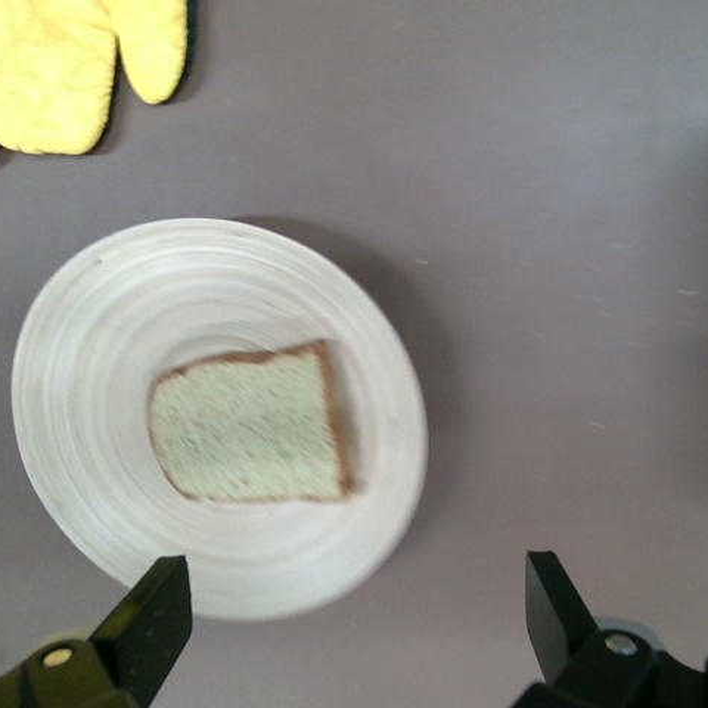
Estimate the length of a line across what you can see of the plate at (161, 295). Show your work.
Actual size ~ 30.1 cm
Opposite edges: (19, 335), (418, 497)
Size in pixels = sqrt((418 - 19)**2 + (497 - 335)**2) = 431 px
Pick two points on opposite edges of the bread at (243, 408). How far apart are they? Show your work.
Actual size ~ 11.0 cm
Opposite edges: (236, 353), (256, 500)
Size in pixels = sqrt((256 - 236)**2 + (500 - 353)**2) = 148 px
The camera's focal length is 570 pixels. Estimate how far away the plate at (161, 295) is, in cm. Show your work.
Depth = focal length * actual size / size in pixels = 570 * 30.1 / 431 = 39.8 cm
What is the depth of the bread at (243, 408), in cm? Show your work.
Depth = focal length * actual size / size in pixels = 570 * 11.0 / 148 = 42.4 cm
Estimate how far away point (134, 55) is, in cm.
36.3
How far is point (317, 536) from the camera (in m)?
0.430
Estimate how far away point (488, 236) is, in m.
0.385
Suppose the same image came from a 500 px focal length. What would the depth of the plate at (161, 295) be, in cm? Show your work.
Depth = focal length * actual size / size in pixels = 500 * 30.1 / 431 = 34.9 cm
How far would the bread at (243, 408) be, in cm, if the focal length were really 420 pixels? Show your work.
Depth = focal length * actual size / size in pixels = 420 * 11.0 / 148 = 31.2 cm
